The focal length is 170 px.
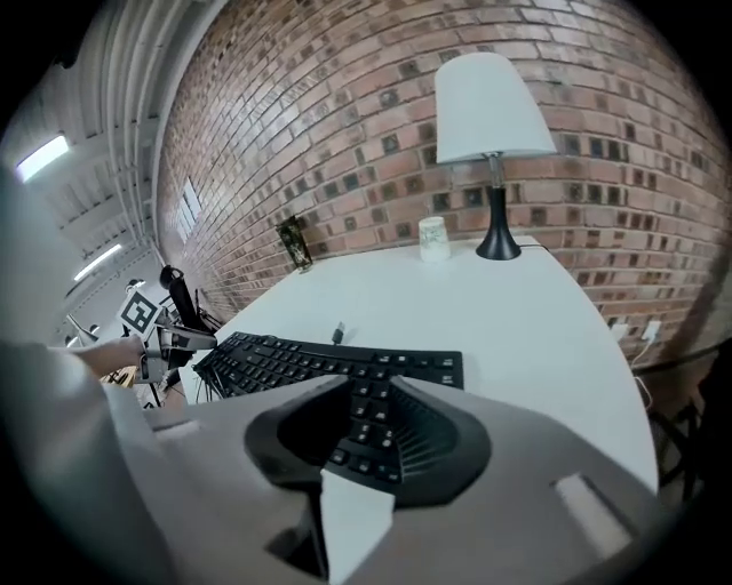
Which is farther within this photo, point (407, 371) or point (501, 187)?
point (501, 187)

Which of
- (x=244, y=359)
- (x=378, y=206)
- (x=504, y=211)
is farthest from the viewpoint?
(x=378, y=206)

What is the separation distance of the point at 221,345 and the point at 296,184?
55.8cm

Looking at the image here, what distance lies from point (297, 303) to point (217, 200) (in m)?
0.986

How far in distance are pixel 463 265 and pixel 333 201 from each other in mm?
442

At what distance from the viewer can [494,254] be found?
29.8cm

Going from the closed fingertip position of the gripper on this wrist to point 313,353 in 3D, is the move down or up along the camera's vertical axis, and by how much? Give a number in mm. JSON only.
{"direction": "down", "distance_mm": 27}

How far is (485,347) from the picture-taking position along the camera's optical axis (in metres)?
0.162

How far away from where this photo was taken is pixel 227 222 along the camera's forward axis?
832 millimetres

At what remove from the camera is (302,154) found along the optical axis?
0.462 metres

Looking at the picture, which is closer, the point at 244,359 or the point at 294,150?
the point at 244,359

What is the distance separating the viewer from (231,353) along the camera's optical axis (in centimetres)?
25.7

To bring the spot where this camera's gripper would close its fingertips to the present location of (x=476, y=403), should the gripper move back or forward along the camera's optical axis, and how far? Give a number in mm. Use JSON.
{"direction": "back", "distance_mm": 46}

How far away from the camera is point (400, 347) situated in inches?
8.01

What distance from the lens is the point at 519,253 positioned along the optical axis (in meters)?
0.282

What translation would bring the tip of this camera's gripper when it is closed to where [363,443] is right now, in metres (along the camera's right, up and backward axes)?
(0.004, -0.064, -0.001)

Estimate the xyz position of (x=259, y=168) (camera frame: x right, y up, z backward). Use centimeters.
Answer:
(-44.2, 50.5, -54.7)

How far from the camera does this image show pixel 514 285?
224 mm

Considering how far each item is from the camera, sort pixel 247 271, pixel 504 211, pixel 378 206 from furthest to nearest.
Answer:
1. pixel 247 271
2. pixel 378 206
3. pixel 504 211

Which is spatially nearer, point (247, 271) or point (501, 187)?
point (501, 187)

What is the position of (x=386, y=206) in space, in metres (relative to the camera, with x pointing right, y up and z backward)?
(0.054, 0.249, -0.470)

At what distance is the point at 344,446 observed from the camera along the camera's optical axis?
107mm

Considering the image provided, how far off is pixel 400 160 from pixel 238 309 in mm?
1950

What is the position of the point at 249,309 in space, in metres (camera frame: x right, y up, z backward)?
(-0.369, -0.054, -0.480)

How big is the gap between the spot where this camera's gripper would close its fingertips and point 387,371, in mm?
62

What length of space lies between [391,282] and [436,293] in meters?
0.100

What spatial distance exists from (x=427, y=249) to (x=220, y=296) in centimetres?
230.0
